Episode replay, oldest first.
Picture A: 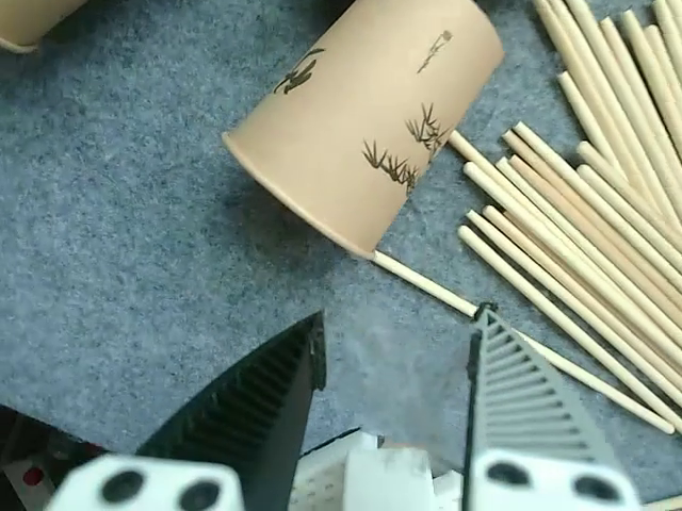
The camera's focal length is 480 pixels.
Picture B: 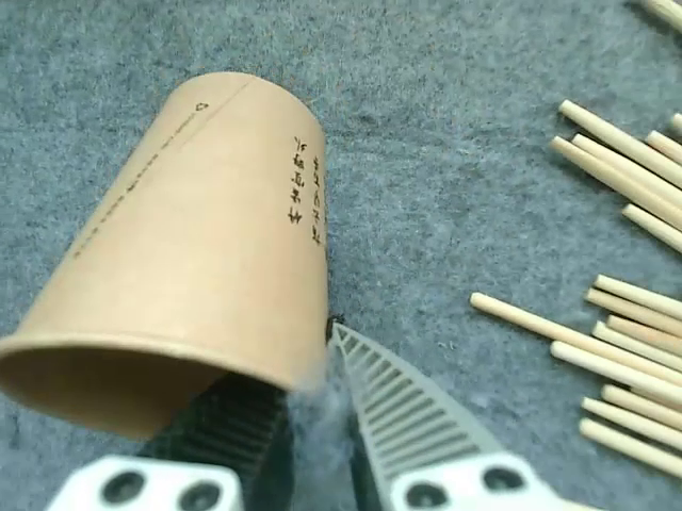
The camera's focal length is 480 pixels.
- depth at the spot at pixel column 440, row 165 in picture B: 7 inches
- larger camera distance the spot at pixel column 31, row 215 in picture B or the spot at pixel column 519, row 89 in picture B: the spot at pixel column 31, row 215 in picture B
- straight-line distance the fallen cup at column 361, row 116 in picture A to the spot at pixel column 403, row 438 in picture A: 7 inches
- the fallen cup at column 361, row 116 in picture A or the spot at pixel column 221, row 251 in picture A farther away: the spot at pixel column 221, row 251 in picture A
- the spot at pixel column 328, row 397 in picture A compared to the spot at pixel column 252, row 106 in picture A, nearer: the spot at pixel column 252, row 106 in picture A
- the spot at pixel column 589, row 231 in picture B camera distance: 7 inches
